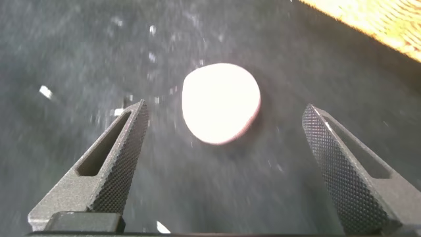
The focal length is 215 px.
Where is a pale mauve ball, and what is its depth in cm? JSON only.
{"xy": [220, 101], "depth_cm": 17.3}
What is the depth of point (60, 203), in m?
0.068
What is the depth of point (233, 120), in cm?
16.6
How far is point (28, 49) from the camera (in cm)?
26.2
